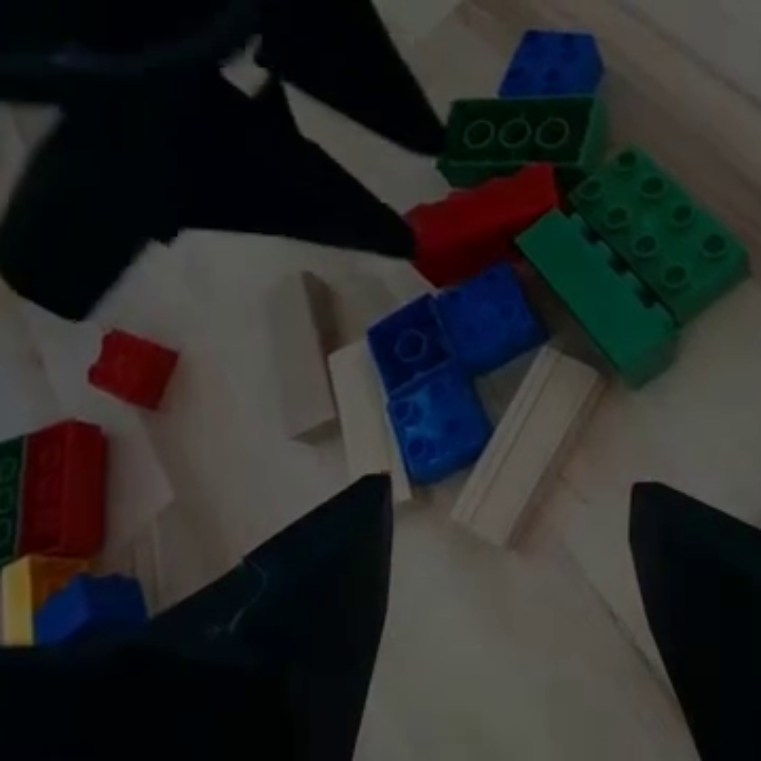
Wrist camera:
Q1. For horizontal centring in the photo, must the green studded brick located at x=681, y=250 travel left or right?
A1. left

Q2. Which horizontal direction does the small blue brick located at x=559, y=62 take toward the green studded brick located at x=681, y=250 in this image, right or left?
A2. right

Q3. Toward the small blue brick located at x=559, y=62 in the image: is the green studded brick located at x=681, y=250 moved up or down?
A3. up

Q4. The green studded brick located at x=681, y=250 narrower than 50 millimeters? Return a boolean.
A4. true

